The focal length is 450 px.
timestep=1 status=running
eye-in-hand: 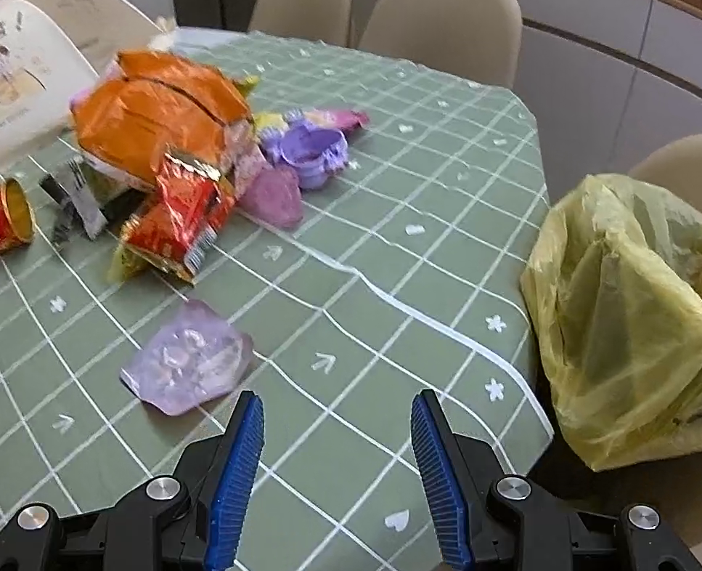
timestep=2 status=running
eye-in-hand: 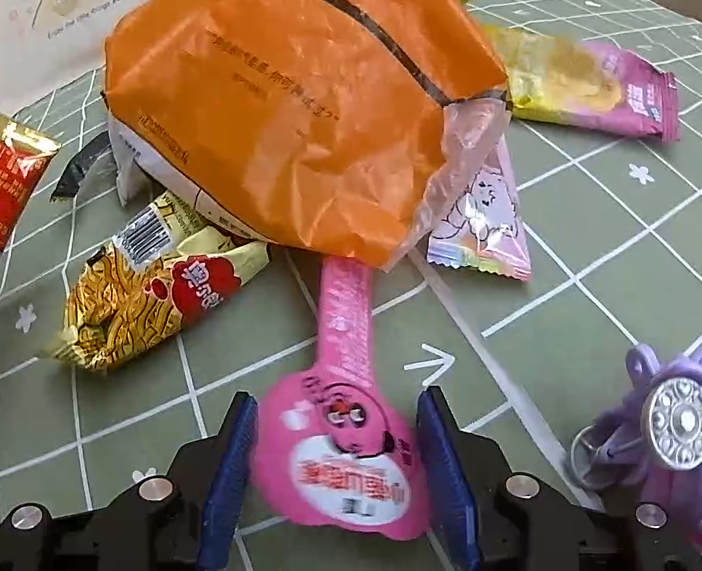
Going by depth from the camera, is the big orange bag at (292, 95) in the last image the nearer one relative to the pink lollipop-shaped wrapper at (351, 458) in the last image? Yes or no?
No.

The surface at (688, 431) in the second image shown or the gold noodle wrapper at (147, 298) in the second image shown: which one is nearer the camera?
Closer: the surface at (688, 431) in the second image shown

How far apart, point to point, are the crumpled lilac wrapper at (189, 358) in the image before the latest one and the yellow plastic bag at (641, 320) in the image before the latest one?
About 29.5 cm, straight-line.

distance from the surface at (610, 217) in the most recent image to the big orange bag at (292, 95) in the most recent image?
Estimated: 13.3 cm.

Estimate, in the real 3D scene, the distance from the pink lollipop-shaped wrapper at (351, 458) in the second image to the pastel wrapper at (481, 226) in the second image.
About 9.7 cm, straight-line.

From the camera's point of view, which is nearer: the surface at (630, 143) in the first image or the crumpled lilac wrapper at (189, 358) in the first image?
The crumpled lilac wrapper at (189, 358) in the first image is nearer the lens.

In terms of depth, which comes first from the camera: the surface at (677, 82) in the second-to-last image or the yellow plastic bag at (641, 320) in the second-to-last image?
The yellow plastic bag at (641, 320) in the second-to-last image is nearer the lens.

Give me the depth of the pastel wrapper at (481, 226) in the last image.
About 15.7 cm.

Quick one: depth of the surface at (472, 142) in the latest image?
It's about 13.6 cm away.

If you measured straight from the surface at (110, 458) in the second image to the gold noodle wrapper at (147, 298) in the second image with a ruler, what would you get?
Around 5.7 cm.

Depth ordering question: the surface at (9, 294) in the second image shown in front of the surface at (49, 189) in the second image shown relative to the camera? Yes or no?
Yes.

